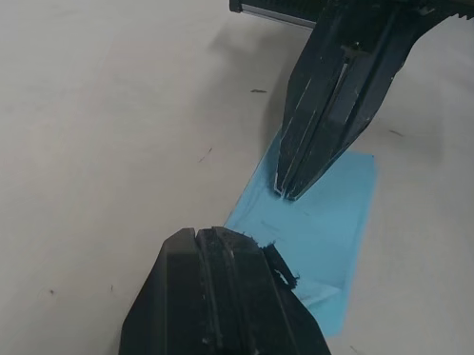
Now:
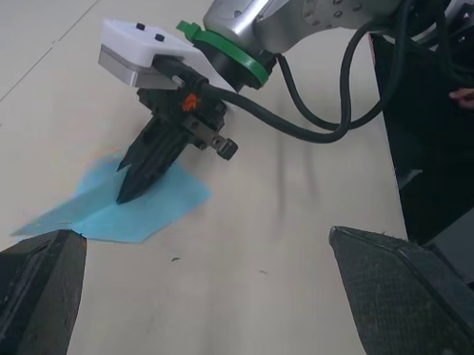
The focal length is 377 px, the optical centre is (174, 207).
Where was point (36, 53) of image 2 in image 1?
out of view
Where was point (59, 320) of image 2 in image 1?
on the gripper
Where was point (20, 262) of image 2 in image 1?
on the gripper
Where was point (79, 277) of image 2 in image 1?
on the gripper
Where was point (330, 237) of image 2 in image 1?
on the gripper
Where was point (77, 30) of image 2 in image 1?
out of view
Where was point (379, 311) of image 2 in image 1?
on the gripper
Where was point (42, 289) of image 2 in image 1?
on the gripper
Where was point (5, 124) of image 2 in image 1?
out of view
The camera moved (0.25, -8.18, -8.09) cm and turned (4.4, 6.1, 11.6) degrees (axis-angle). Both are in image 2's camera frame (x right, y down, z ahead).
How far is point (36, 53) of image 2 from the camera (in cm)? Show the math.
Match in image 1: out of view, so can't triangulate
Estimated depth ~ 47.3 cm
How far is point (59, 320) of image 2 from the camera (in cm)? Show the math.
Match in image 1: it moves with the camera, so can't triangulate
Estimated depth ~ 7.5 cm
